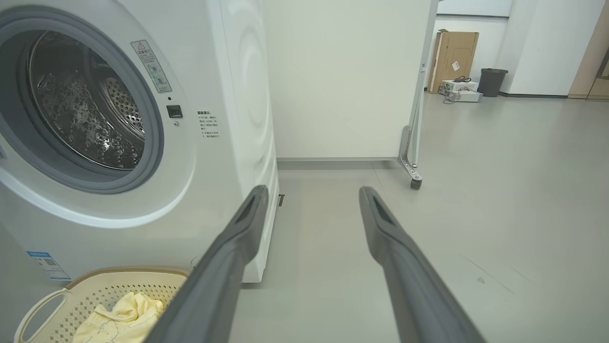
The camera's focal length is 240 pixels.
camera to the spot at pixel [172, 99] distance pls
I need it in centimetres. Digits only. 37.0
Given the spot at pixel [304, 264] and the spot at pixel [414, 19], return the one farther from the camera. spot at pixel [414, 19]
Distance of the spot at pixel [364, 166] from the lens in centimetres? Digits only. 116.0
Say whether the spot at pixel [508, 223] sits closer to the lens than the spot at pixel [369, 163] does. yes
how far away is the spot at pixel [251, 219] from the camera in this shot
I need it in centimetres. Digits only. 8.2
